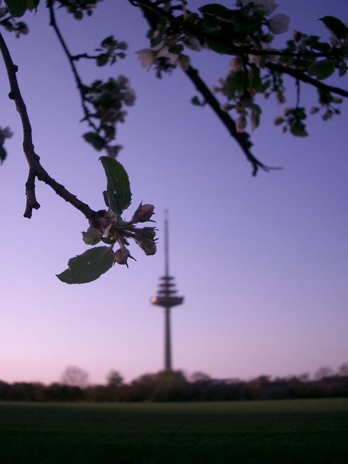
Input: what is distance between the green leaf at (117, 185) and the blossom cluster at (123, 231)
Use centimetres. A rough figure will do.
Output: 3
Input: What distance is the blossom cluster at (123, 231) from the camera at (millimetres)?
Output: 430
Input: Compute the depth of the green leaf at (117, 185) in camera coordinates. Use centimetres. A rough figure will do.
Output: 43
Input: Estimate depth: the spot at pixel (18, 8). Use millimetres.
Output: 581
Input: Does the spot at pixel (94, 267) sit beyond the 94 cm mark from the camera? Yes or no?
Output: No
